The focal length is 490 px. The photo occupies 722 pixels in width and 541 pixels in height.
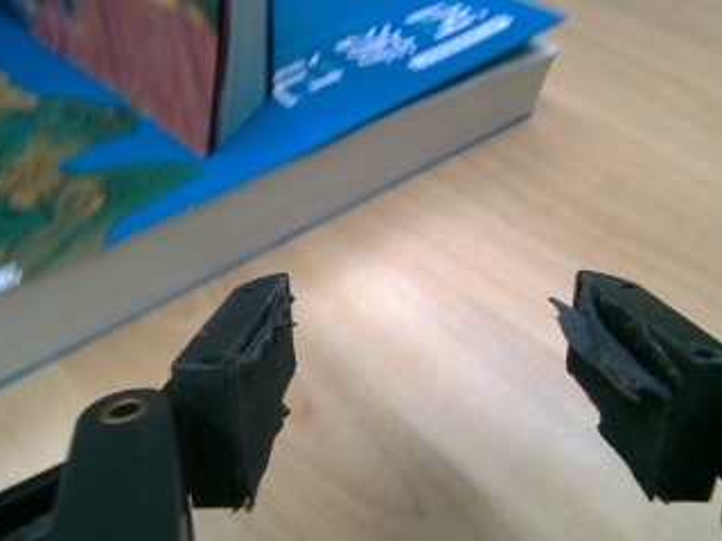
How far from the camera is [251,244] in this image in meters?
0.16

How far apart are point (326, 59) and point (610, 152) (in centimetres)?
12.6

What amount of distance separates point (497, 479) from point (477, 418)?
0.02 m

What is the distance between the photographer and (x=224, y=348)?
0.222 ft

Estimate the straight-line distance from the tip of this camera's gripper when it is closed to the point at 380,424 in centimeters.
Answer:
4.4

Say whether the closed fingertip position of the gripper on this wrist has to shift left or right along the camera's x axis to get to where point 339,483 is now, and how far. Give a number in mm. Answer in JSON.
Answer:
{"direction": "left", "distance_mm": 21}

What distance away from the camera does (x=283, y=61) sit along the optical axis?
17.3cm

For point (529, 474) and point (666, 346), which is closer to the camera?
point (666, 346)

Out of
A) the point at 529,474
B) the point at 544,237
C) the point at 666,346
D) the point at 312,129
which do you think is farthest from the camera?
the point at 544,237

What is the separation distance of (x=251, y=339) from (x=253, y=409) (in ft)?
0.03

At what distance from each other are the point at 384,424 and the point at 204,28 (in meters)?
0.12

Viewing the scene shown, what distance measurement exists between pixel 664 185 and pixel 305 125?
0.15m

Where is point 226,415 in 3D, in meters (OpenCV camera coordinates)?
(-0.017, 0.019, 0.063)

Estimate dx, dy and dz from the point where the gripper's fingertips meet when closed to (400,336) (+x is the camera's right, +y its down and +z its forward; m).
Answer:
(-0.003, 0.012, 0.041)

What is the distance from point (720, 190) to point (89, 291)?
0.765 ft

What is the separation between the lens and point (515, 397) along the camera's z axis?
141 millimetres

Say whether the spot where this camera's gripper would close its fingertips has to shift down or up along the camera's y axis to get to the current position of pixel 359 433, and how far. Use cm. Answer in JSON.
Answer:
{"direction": "down", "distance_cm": 3.6}

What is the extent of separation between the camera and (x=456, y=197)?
18.7cm

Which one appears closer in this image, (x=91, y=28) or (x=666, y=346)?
(x=666, y=346)

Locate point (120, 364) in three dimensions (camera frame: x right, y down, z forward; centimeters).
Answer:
(-6.9, 2.7, 14.6)

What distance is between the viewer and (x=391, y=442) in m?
0.13

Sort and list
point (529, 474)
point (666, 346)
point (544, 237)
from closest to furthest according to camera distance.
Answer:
point (666, 346) → point (529, 474) → point (544, 237)

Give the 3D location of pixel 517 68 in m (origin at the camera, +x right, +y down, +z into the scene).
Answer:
(0.060, -0.076, 0.182)

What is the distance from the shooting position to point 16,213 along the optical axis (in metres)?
0.13

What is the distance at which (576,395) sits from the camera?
142 millimetres

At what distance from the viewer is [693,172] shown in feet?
0.65
